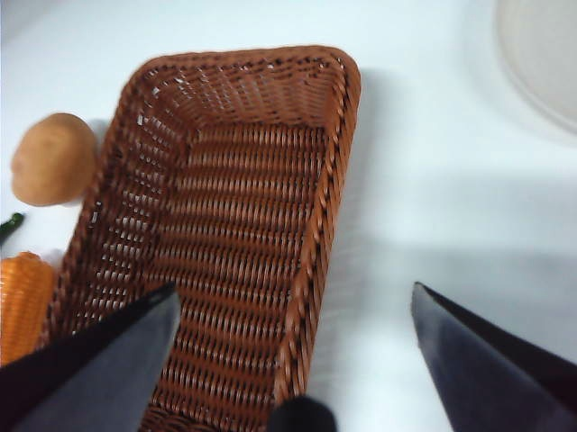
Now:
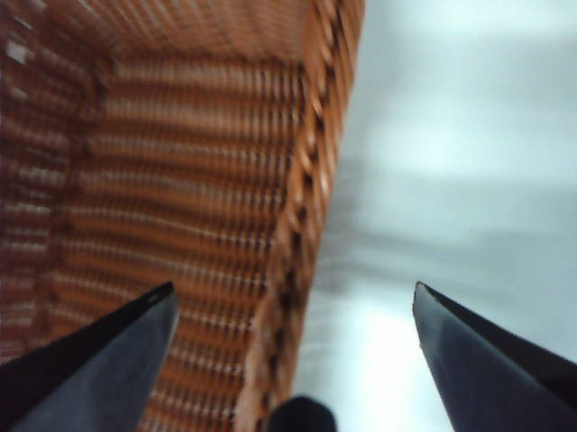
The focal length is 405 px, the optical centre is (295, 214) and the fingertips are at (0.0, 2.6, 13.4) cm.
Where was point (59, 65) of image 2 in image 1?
[161, 128]
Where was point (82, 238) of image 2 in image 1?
[165, 247]
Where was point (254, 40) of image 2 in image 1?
[294, 115]
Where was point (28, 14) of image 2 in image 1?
[148, 96]
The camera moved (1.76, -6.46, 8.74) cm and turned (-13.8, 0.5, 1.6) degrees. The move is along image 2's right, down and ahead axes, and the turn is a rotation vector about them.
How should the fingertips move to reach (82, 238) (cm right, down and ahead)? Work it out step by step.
Match in image 1: (165, 247)
Lens distortion: small
Without the rotation = (165, 247) rotated by (13.8, -0.5, -1.6) degrees = (160, 153)
Disparity in y = 153 - 238 = -85 px
Pixels from centre = 153 - 214 = -61 px
Depth = (focal length × move down - pixels from centre × move ahead) / disparity = (405 × (-6.46) - (-61) × 8.74) / (-85) = (-2616.3 - (-533.14)) / (-85) = -2083.16 / (-85) = 24.5 cm
Right of the camera = (x - centre x) × depth / focal length = (82 - 295) × 24.5 / 405 = -12.9 cm
Down from the camera = (y - centre y) × depth / focal length = (238 - 214) × 24.5 / 405 = 1.5 cm
Offset = (right, down, depth) - fingertips = (-12.9, 1.5, 24.5) - (0.0, 2.6, 13.4) = (-12.9, -1.1, 11.1) cm
Is that point where the fingertips would close? no
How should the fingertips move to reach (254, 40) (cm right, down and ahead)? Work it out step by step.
Match in image 1: (294, 115)
Lens distortion: small
Without the rotation = (294, 115) rotated by (13.8, -0.5, -1.6) degrees = (286, 3)
Disparity in y = 3 - 40 = -37 px
Pixels from centre = 3 - 214 = -211 px
Depth = (focal length × move down - pixels from centre × move ahead) / disparity = (405 × (-6.46) - (-211) × 8.74) / (-37) = (-2616.3 - (-1844.14)) / (-37) = -772.16 / (-37) = 20.9 cm
Right of the camera = (x - centre x) × depth / focal length = (254 - 295) × 20.9 / 405 = -2.1 cm
Down from the camera = (y - centre y) × depth / focal length = (40 - 214) × 20.9 / 405 = -9.0 cm
Offset = (right, down, depth) - fingertips = (-2.1, -9.0, 20.9) - (0.0, 2.6, 13.4) = (-2.1, -11.6, 7.5) cm
Is that point where the fingertips would close? no
